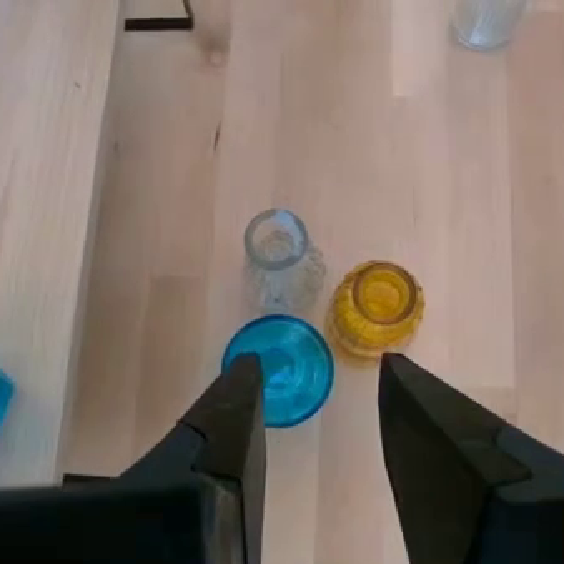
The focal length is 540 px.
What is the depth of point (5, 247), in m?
0.302
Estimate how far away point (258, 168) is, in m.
0.454
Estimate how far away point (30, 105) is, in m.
0.320
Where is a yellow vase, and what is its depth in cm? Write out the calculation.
Position in the image: (378, 300)
Endpoints: (337, 291), (414, 330)
Apparent size = √((414 − 337)² + (330 − 291)²) = 86 px
Real size ≈ 5.1 cm
Distance = focal length × real size / apparent size = 540 × 5.1 / 86 = 32.0 cm
